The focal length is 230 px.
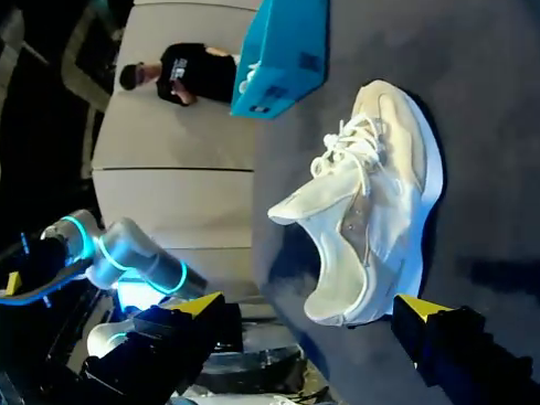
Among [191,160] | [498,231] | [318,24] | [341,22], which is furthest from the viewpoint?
[191,160]

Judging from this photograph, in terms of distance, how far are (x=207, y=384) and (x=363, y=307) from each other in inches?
117.68

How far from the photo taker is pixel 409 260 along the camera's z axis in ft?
0.670

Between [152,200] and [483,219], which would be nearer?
[483,219]

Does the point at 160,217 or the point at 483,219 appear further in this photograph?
the point at 160,217

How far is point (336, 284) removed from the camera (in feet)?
0.834

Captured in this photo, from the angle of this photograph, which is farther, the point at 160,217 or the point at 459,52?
the point at 160,217

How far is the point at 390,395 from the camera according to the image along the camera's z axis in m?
0.220

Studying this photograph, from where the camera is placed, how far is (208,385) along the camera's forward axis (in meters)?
2.126

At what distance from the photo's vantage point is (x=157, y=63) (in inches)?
53.51

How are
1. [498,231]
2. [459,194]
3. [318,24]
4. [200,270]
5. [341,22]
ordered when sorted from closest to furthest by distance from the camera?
1. [498,231]
2. [459,194]
3. [341,22]
4. [318,24]
5. [200,270]

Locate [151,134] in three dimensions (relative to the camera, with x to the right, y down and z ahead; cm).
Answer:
(-91.5, -51.6, 155.5)

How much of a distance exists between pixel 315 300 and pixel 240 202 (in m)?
1.665

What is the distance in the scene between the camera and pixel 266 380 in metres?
2.256

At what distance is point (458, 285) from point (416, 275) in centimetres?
5.1

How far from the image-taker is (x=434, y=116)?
19.7cm

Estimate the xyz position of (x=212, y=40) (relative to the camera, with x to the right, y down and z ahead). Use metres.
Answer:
(-0.535, -1.329, 1.543)

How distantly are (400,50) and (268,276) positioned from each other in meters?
0.742

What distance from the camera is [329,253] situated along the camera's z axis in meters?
0.260

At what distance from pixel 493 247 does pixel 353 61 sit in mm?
359

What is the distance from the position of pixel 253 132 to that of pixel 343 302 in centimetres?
173.2

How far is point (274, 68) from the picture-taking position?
0.396 meters

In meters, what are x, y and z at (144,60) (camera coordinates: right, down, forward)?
(-1.099, -1.165, 1.454)
